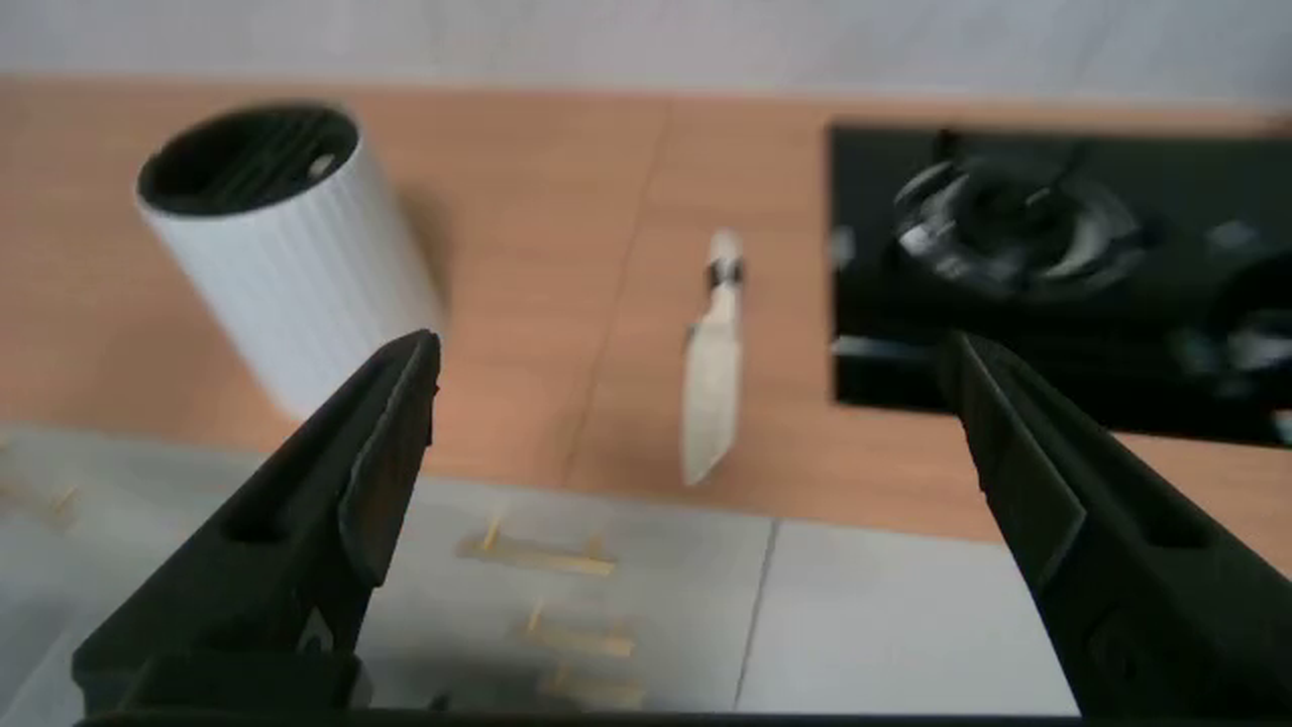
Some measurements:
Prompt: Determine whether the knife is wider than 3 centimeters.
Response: yes

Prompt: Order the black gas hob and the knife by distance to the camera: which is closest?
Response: the knife

